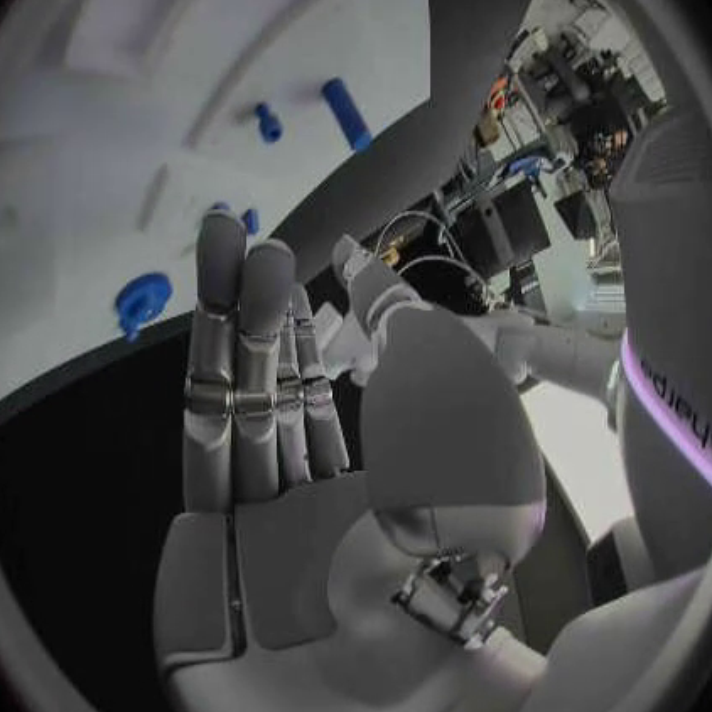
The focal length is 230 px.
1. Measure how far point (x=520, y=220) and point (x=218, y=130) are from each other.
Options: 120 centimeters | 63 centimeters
120 centimeters
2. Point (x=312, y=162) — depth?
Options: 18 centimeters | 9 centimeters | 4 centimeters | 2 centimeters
18 centimeters
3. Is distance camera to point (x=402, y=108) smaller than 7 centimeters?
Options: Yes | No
No
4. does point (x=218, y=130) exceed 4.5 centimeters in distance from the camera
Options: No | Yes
Yes
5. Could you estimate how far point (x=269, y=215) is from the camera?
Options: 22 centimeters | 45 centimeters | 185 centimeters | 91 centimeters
22 centimeters
